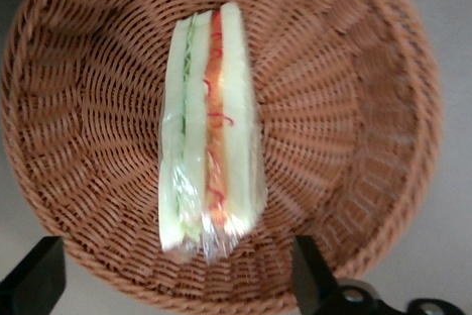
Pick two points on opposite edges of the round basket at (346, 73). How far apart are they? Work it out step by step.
Real size ≈ 28.8 cm
Opposite edges: (1, 105), (440, 105)
Apparent size = 440 - 1 = 439 px
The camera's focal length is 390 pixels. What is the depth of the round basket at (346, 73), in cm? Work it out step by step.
Depth = focal length × real size / apparent size = 390 × 28.8 / 439 = 25.6 cm
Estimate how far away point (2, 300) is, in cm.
10.8
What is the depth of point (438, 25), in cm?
27.8
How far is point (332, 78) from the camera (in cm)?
27.7
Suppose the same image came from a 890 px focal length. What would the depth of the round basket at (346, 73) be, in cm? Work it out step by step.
Depth = focal length × real size / apparent size = 890 × 28.8 / 439 = 58.4 cm
